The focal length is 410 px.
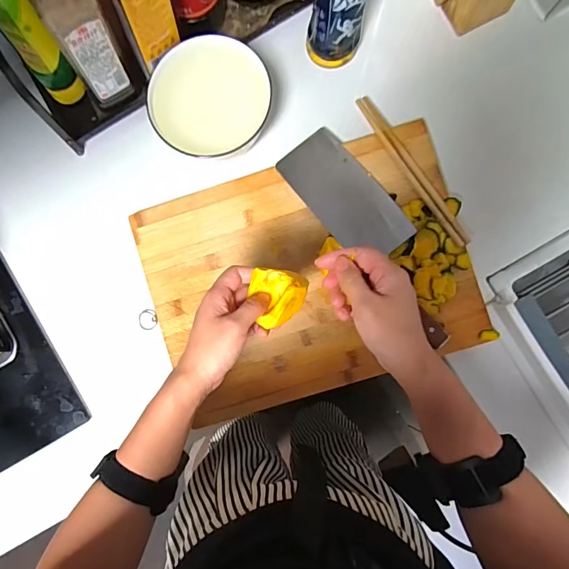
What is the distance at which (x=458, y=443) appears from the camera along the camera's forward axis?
1.069ft

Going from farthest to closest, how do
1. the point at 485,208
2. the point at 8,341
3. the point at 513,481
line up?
the point at 485,208, the point at 8,341, the point at 513,481

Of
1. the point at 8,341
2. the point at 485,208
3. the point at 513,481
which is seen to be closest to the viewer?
the point at 513,481

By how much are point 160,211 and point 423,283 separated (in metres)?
0.357

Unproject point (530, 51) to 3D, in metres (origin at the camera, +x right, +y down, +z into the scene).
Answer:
(0.317, -0.299, 0.625)

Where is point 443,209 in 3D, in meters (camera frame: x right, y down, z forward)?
(0.198, -0.091, 0.566)

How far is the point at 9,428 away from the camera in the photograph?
1.640 ft

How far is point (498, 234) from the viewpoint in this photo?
1.982ft

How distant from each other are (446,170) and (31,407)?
0.668 meters

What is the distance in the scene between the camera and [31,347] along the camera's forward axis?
1.726 feet

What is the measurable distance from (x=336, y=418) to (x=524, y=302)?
709 millimetres

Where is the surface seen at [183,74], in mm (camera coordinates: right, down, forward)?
(-129, -256, 531)

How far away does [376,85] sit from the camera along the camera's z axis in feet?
2.079

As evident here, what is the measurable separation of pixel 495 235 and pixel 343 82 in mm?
300

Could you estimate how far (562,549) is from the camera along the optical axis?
0.289m

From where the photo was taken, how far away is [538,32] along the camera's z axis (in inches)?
24.83

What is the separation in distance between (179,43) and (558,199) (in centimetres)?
53.6

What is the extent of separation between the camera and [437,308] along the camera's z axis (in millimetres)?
550

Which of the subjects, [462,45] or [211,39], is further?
[462,45]

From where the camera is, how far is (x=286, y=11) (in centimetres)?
59.9

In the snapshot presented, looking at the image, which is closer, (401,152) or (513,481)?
(513,481)

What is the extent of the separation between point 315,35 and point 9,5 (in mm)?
355

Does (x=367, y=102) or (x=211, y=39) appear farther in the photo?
(x=367, y=102)
